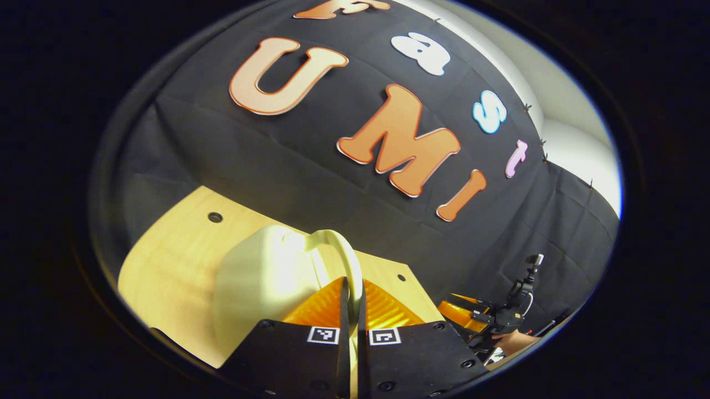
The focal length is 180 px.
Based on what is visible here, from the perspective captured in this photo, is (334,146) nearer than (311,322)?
No

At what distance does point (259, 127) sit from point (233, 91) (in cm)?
18.1

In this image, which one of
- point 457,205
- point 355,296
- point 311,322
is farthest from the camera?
point 457,205

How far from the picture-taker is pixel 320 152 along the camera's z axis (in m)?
0.52

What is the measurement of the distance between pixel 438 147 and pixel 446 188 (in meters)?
0.19

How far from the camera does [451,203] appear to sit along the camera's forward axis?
627 mm

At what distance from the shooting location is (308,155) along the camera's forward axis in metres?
0.52

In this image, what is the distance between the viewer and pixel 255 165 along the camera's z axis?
0.53 metres

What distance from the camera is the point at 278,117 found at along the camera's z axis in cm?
43.0

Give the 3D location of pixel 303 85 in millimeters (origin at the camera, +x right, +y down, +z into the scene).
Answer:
(-142, -380, 379)

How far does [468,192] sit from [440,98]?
0.41 metres

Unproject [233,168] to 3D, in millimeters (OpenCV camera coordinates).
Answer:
(-432, -145, 516)

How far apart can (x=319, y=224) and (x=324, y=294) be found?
0.58 meters

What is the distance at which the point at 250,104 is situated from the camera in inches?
15.14

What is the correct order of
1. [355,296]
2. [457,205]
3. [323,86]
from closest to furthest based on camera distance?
1. [355,296]
2. [323,86]
3. [457,205]

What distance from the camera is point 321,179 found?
579 millimetres

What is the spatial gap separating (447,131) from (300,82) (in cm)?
49.2

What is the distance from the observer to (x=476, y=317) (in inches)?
10.14

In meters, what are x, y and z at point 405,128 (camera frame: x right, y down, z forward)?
(0.158, -0.262, 0.481)

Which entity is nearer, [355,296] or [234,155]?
[355,296]

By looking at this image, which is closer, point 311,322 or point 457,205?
point 311,322

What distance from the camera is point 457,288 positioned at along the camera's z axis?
75.7 centimetres

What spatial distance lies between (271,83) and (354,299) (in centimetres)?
58.4
